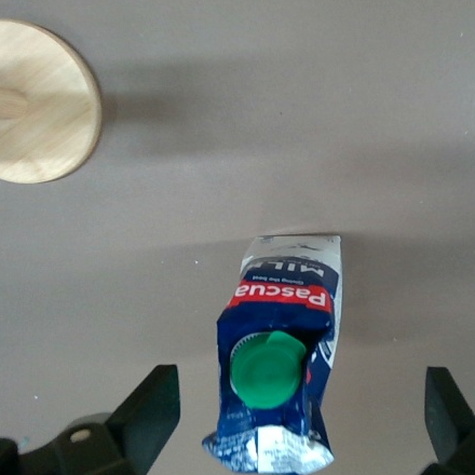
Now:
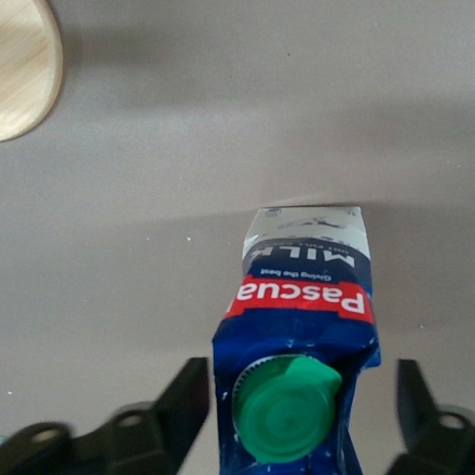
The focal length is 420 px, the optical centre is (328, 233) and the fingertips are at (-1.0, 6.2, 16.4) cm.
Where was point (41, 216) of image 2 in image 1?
[74, 242]
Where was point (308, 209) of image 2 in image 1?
[295, 237]
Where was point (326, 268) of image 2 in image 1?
[301, 276]
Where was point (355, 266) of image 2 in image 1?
[324, 276]
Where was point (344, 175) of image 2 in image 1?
[328, 210]
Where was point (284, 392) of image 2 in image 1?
[265, 356]
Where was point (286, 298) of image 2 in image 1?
[269, 295]
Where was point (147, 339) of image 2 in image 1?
[157, 349]
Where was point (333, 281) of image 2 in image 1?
[304, 284]
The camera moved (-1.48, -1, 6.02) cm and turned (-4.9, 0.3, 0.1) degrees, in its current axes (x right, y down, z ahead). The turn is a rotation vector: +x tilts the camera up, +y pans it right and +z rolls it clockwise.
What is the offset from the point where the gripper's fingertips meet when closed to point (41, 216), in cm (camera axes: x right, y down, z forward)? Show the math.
Match in image 1: (74, 242)
Lens distortion: small
Corrected for the turn = (74, 242) rotated by (4.9, -0.3, -0.1) degrees = (71, 206)
Disparity in x = 71 − 41 = 30 px
Pixels from centre = 71 − 328 = -257 px
Depth = (focal length × move right − pixels from centre × move ahead) / disparity = (420 × (-1.48) − (-257) × 6.02) / 30 = (-621.6 − (-1547.14)) / 30 = 925.54 / 30 = 30.9 cm
Right of the camera ≈ -21.4 cm
Down from the camera ≈ -1.3 cm
Offset = (right, down, depth) − fingertips = (-21.4, -1.3, 30.9) − (-1.0, 6.2, 16.4) = (-20.4, -7.5, 14.5) cm
Between the fingers? no
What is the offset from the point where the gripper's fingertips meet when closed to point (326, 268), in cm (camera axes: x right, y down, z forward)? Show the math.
Match in image 1: (301, 276)
Lens distortion: small
Corrected for the turn = (301, 276) rotated by (4.9, -0.3, -0.1) degrees = (299, 240)
Disparity in y = 240 − 268 = -28 px
Pixels from centre = 240 − 233 = 7 px
Depth = (focal length × move down − pixels from centre × move ahead) / disparity = (420 × (-1) − 7 × 6.02) / (-28) = (-420 − 42.14) / (-28) = -462.14 / (-28) = 16.5 cm
Right of the camera = (x − centre x) × depth / focal length = (326 − 328) × 16.5 / 420 = -0.1 cm
Down from the camera = (y − centre y) × depth / focal length = (268 − 233) × 16.5 / 420 = 1.4 cm
Offset = (right, down, depth) − fingertips = (-0.1, 1.4, 16.5) − (-1.0, 6.2, 16.4) = (0.9, -4.8, 0.1) cm
Between the fingers? no
